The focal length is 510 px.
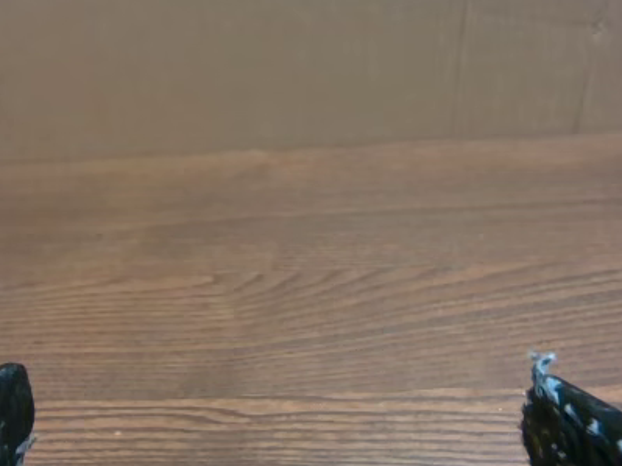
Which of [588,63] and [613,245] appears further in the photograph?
[588,63]

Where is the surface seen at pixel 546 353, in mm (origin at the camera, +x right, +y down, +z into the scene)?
(145, 74, 323)

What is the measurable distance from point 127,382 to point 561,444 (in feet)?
0.927

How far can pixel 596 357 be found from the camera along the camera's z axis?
0.319 m

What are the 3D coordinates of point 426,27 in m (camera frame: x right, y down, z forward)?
(0.125, -0.225, 0.552)

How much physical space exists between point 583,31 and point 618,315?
35.7 cm

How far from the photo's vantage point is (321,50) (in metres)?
0.563

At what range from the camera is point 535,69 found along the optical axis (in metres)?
0.577

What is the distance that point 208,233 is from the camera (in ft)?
1.511

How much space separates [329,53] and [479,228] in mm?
262

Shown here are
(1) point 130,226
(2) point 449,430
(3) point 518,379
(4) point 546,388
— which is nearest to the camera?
(4) point 546,388

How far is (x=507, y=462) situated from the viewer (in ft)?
0.862

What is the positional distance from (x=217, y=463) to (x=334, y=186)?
0.318m

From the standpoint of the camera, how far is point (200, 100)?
1.942 feet

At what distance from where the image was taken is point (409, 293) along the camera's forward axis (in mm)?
377

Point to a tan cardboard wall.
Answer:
(251,42)

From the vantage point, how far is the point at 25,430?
0.301 ft

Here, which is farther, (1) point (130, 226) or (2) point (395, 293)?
(1) point (130, 226)
